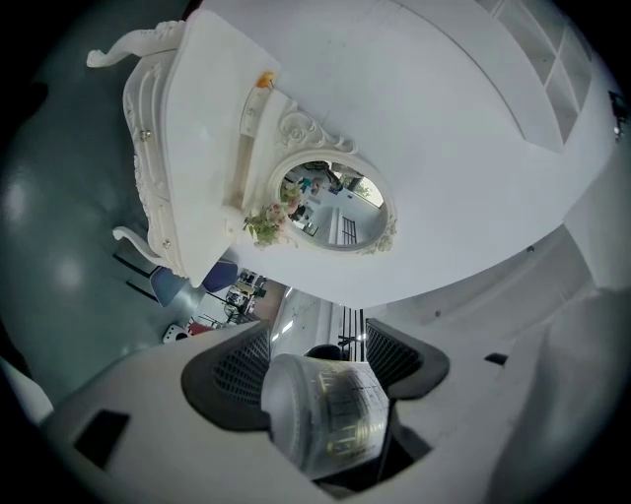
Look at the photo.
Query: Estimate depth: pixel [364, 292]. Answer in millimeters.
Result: Close to 1207 millimeters.
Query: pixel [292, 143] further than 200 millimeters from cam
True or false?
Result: true
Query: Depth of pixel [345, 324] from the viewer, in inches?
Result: Roughly 140 inches.
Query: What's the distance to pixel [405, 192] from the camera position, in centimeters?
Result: About 60 centimeters.
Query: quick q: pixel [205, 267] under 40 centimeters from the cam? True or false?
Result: false
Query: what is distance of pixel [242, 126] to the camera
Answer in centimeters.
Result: Depth: 39 centimeters.
